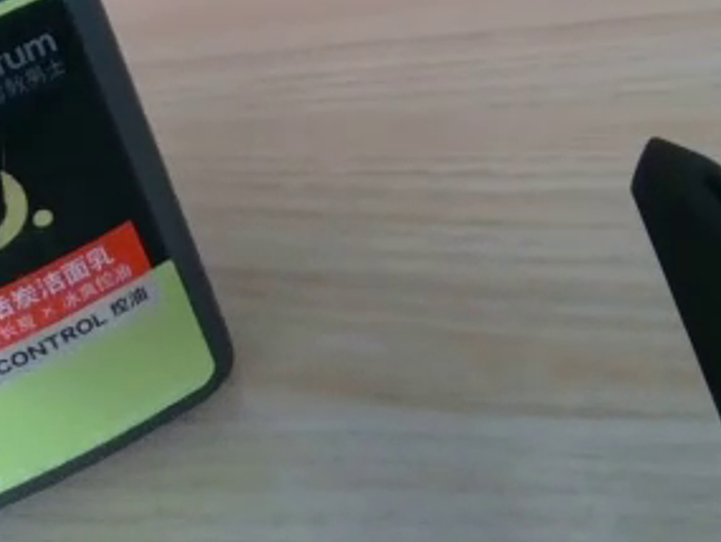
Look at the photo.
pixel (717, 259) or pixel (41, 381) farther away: Pixel (41, 381)
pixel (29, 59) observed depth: 12cm
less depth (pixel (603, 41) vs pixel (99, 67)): Pixel (99, 67)
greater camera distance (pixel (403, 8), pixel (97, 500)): Pixel (403, 8)
